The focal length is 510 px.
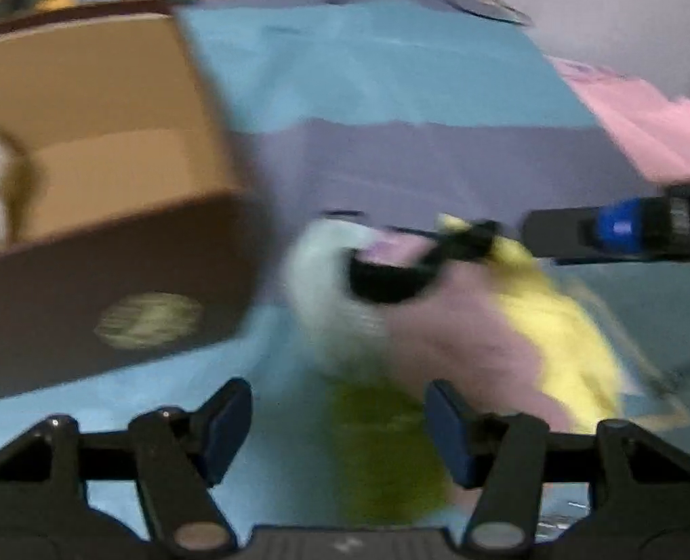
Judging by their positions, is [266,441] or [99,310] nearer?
[99,310]

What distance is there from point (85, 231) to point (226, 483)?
13.3 centimetres

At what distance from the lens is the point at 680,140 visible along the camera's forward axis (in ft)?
2.096

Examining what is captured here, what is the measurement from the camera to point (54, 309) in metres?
0.182

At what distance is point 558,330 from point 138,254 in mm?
220

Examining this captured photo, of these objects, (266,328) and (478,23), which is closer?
(266,328)

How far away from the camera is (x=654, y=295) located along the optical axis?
34.7cm

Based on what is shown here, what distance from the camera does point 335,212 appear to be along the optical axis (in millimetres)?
321

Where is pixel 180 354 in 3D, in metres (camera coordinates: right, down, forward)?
(-0.086, 0.039, 0.253)

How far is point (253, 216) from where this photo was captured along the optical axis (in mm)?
319

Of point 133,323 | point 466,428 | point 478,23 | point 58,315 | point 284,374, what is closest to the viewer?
point 466,428

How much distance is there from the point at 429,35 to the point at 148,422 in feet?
1.746

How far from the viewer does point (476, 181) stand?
0.382 metres

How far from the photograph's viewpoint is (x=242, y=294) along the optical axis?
0.233 meters

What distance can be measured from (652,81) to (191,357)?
1.267 metres

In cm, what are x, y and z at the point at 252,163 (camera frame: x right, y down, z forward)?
(-6.6, -8.2, 34.9)

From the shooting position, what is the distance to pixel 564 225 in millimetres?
172

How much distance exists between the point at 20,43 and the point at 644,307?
48.5cm

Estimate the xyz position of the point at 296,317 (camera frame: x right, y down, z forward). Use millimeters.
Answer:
(-27, 21, 278)

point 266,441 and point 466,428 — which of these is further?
point 266,441

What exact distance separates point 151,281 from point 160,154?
0.575 feet

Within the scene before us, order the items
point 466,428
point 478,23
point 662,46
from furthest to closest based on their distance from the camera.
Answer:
point 662,46 → point 478,23 → point 466,428

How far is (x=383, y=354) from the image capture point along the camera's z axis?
0.267 m
